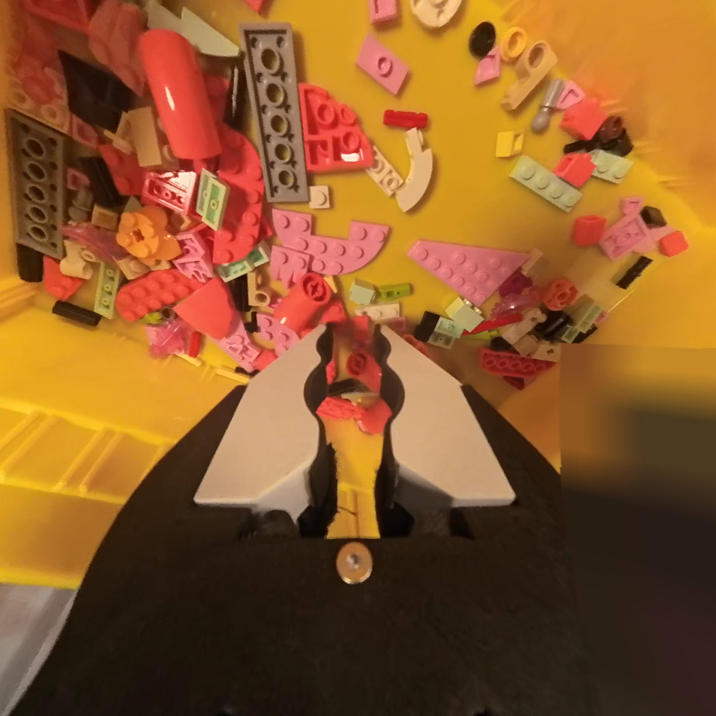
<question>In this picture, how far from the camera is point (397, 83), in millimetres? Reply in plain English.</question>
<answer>In camera coordinates, point (397, 83) has a depth of 101 millimetres.</answer>
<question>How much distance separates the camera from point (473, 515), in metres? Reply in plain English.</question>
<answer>The distance from the camera to point (473, 515) is 0.061 metres.</answer>
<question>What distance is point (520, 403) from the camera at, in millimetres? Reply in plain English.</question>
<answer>Point (520, 403) has a depth from the camera of 197 millimetres.</answer>
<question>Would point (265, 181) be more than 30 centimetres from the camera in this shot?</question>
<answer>nope</answer>
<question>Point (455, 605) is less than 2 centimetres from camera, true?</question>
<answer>nope</answer>
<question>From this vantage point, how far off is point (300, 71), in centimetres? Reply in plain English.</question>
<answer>Along the camera's viewing axis, point (300, 71) is 10.0 centimetres out.</answer>
